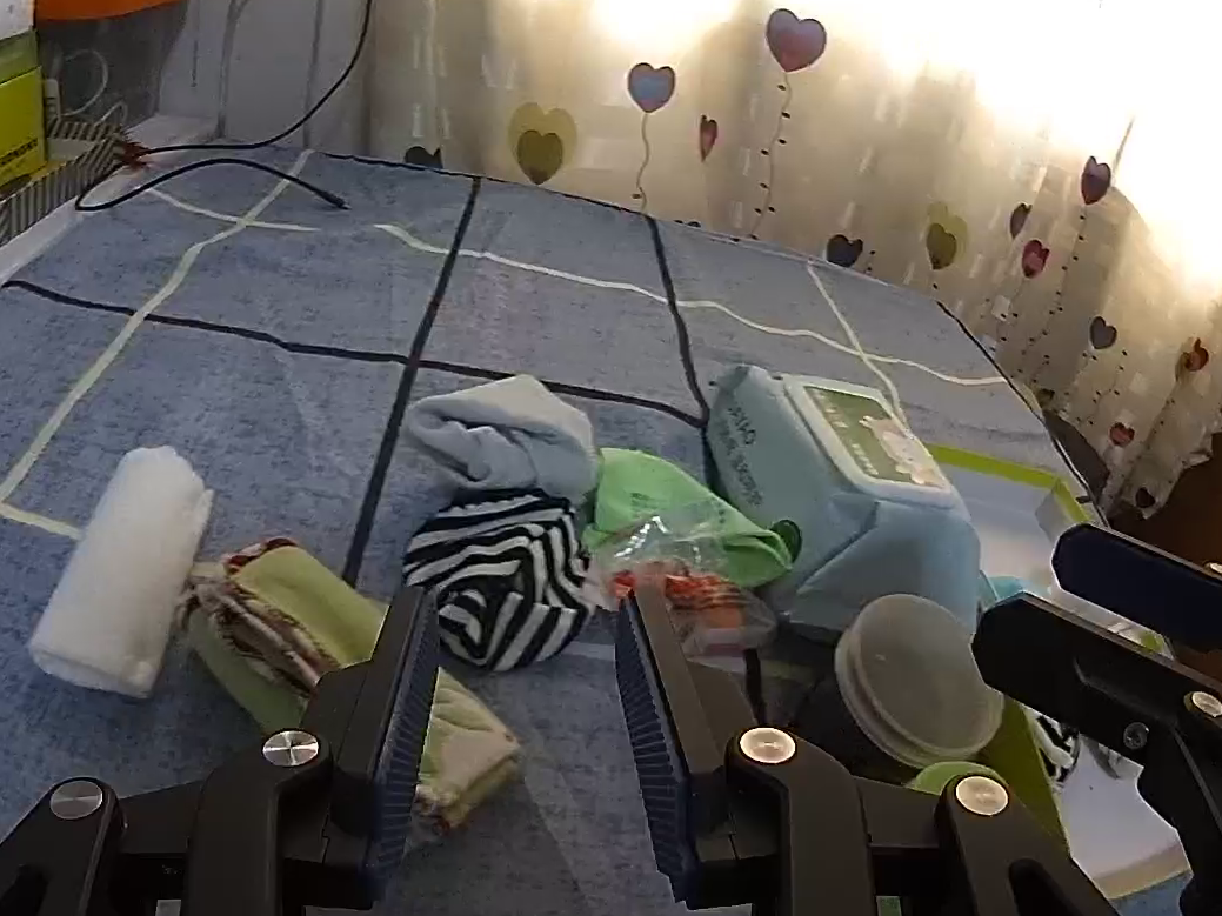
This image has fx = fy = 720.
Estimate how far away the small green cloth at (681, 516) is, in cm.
31.9
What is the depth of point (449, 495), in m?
0.319
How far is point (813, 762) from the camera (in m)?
0.074
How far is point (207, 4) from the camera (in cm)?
62.6
